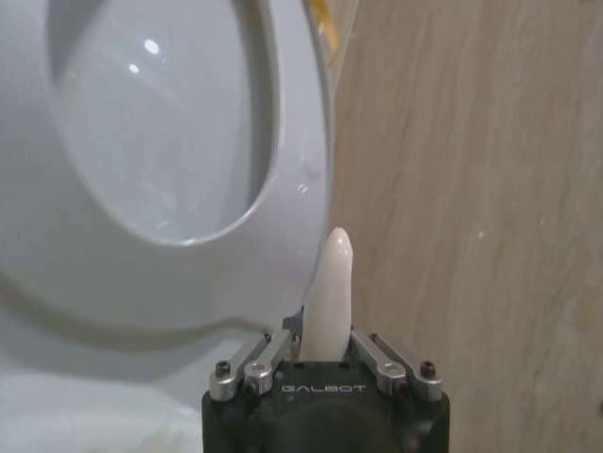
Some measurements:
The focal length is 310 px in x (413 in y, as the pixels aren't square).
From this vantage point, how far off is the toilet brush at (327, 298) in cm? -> 15.4 centimeters.
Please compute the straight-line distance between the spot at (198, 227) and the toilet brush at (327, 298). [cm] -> 21.7 centimeters.
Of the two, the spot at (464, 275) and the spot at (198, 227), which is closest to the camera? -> The spot at (198, 227).
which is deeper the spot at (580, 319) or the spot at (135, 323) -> The spot at (580, 319).
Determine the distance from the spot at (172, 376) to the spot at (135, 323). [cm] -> 6.4 centimeters.
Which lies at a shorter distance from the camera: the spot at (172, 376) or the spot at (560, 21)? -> The spot at (172, 376).
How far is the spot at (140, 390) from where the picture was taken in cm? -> 29.0 centimeters.
